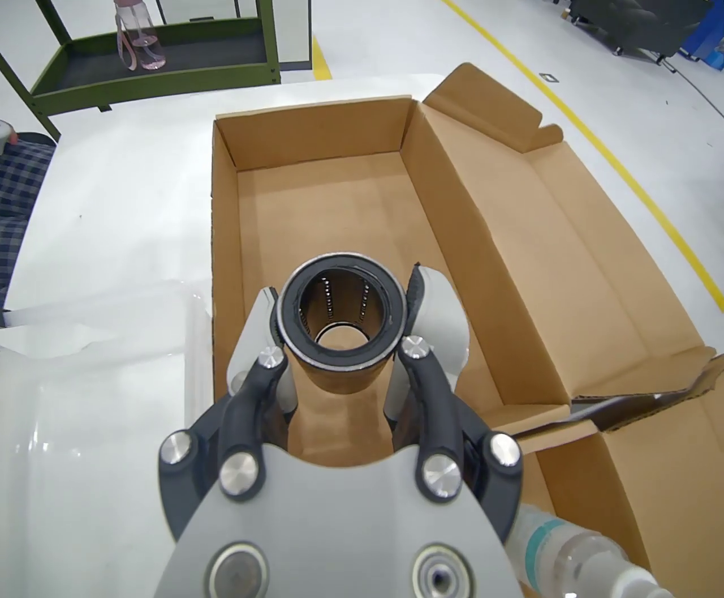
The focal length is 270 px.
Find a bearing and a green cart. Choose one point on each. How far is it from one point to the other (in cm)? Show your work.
Bearing: pixel (339, 357), depth: about 9.7 cm
Green cart: pixel (169, 81), depth: about 66.6 cm
Gap in the image plane: about 71.9 cm
Depth gap = 66.6 - 9.7 = 56.9 cm
Total distance = sqrt(gap in the image plane^2 + depth gap^2) = sqrt(71.9^2 + 56.9^2) = 91.7 cm
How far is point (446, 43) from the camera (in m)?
1.801
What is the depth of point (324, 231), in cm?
28.7
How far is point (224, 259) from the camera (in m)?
0.218
